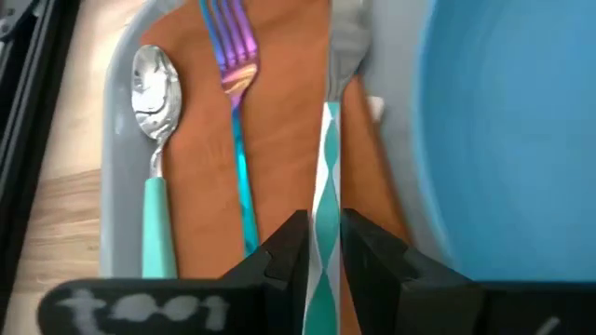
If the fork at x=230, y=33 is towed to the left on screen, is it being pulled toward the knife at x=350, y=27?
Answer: no
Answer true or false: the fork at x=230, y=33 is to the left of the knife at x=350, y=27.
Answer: true
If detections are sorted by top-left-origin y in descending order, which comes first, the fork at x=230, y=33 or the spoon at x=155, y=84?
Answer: the spoon
